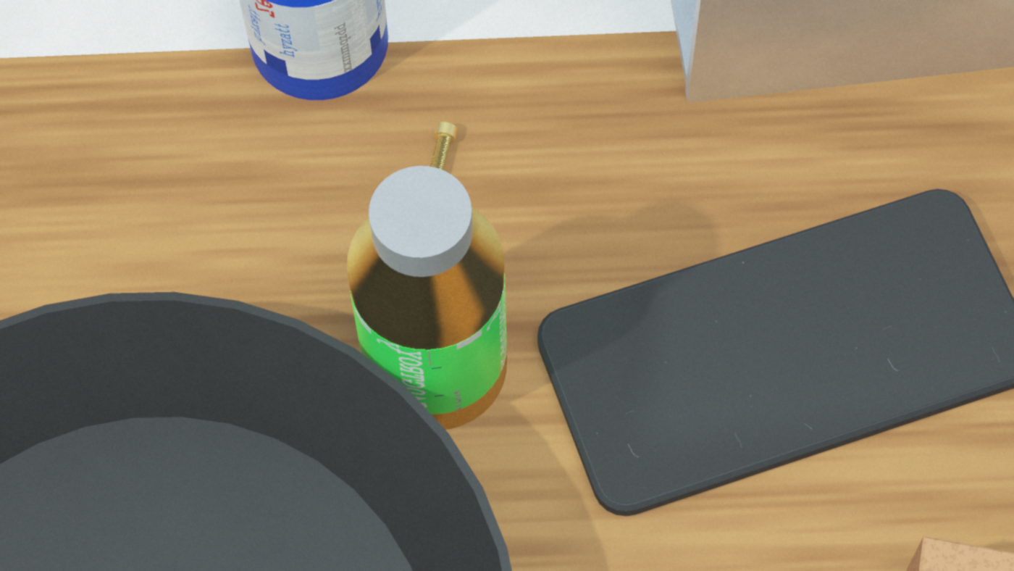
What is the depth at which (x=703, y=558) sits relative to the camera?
2.339 feet

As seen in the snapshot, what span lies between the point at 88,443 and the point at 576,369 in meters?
0.164

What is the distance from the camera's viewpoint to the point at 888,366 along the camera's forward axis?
0.732 m

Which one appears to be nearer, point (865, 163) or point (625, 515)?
point (625, 515)

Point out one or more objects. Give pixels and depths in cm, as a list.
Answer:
- bottle (432, 293): 65.2 cm

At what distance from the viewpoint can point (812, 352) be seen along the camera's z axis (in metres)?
0.734

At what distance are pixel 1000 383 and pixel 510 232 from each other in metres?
0.174

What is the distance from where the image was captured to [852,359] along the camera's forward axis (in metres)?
0.733

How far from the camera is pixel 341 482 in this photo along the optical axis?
2.366 feet

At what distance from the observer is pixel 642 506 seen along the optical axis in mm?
713

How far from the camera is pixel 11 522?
0.716m

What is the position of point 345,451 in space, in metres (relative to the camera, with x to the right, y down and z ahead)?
(-0.053, 0.054, 0.715)

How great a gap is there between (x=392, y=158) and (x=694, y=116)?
10.9cm

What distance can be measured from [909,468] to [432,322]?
0.578ft

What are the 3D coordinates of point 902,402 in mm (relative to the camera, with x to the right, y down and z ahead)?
(131, 39, 726)

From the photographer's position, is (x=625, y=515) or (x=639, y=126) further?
(x=639, y=126)

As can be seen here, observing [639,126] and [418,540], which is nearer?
[418,540]

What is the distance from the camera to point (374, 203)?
64.1cm
